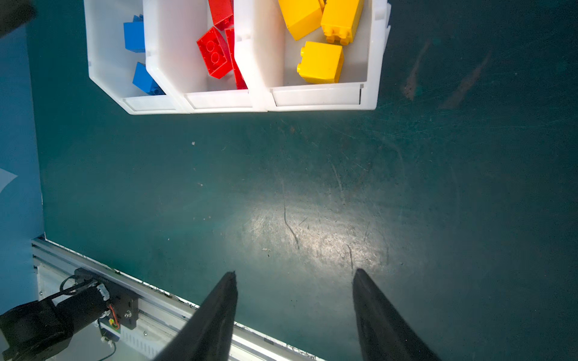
The small yellow brick near (x=302, y=11) - right of the hand or not? -> yes
The blue brick near (x=143, y=80) - right of the hand or not? -> no
The white bin near (x=177, y=20) - right of the hand or not? -> no
The yellow lego near (x=322, y=62) - right of the hand or not? -> yes
In the eye-in-hand camera, how far vertically is the yellow lego near (x=322, y=62) from the gripper's approach line? -> up by 85 mm
Along the approach axis only, how far from the fingertips to the blue brick near (x=143, y=80)? -> 261 mm
How far should I advance the hand so its fingertips are level with the white bin near (x=177, y=20)? -> 232 mm
